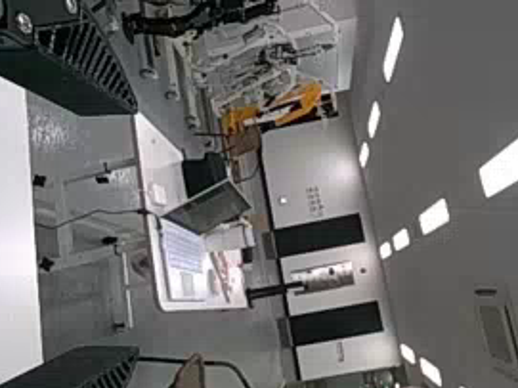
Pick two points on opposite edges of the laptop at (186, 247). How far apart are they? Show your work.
Actual size ≈ 33.3 cm
Edge pixels: (167, 288), (218, 183)
Size in the image = sqrt((218 - 167)^2 + (288 - 183)^2) = 117 px
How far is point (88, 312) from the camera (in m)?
1.978
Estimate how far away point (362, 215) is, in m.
8.980
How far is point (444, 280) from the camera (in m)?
5.422
